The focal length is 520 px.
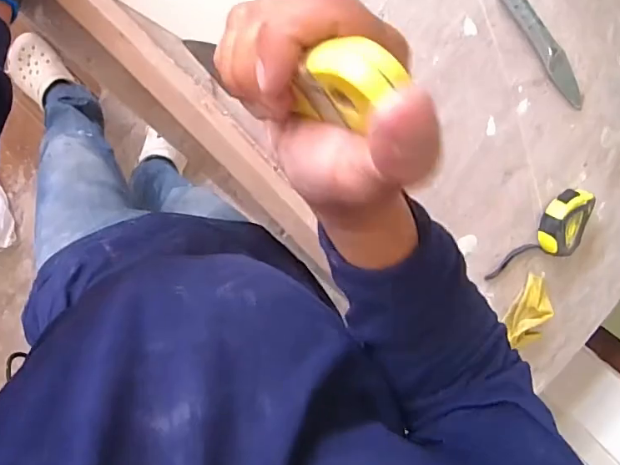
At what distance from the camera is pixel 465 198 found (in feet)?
1.83

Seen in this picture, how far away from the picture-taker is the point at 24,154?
3.674ft

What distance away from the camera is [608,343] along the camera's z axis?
3.912ft

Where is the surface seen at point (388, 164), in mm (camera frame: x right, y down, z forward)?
(25, -21, 159)

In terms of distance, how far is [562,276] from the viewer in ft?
2.18

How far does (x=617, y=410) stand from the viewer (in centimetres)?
105.3

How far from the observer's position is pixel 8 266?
1.12 m

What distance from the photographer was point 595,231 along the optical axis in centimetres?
65.6

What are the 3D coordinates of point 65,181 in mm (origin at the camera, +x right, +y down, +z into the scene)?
(-330, -68, 643)

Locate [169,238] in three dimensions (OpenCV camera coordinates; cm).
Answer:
(-13.6, 0.6, 48.9)

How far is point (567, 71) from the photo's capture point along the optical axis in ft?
1.77

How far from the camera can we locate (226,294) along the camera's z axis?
330 millimetres
